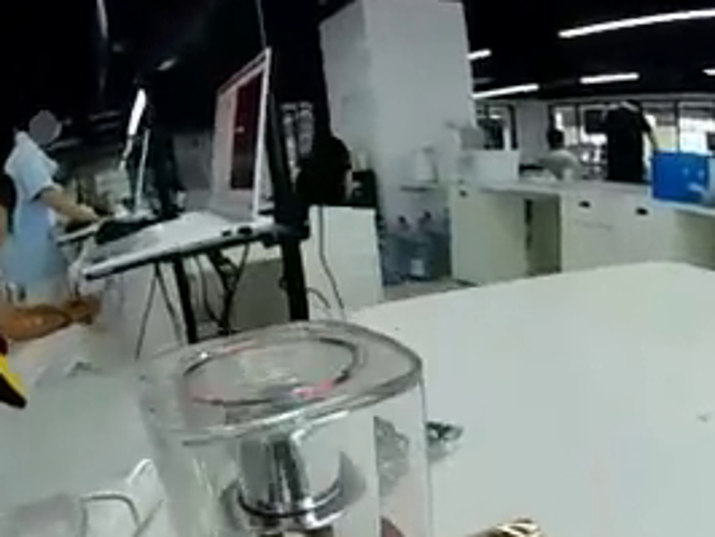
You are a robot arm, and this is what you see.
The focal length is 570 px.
**Do you think the surface at [151, 200] or the surface at [665, 46] is closer to the camera? Answer in JSON.**
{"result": "surface at [151, 200]"}

**How far back from the lens is the surface at [547, 447], in centimeters? No need to be exact. Answer in JSON.**
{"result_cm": 37}

**how far apart the surface at [417, 224] and the surface at [151, 200]
Give it in centimeters. No need to be exact. Answer in JSON.**
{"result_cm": 297}

**Find the depth of the surface at [146, 302]. Give it in centimeters. No need to be exact. Answer in JSON.**
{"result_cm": 183}

